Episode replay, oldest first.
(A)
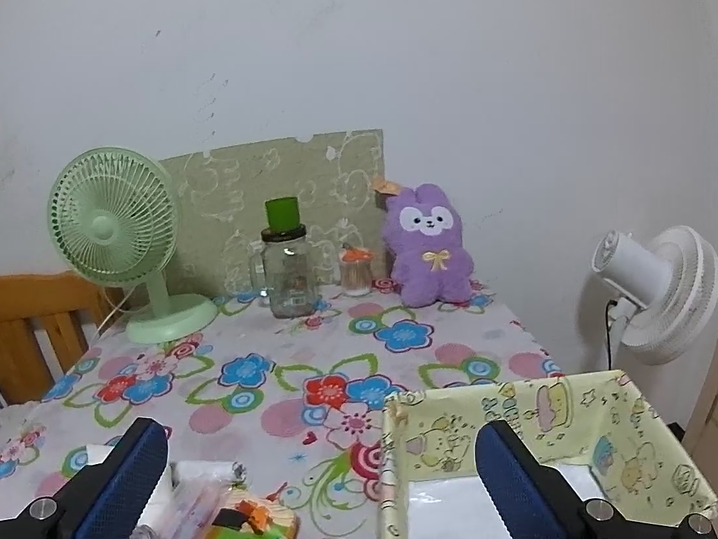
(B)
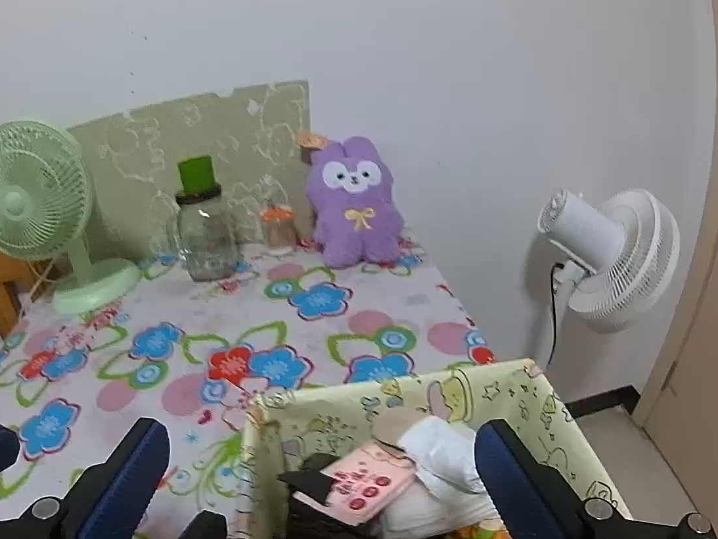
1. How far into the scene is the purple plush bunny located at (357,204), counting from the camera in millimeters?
About 588mm.
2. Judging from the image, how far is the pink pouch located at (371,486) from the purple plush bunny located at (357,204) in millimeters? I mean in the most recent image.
I'd say 468mm.
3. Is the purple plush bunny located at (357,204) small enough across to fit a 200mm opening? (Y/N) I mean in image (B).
Y
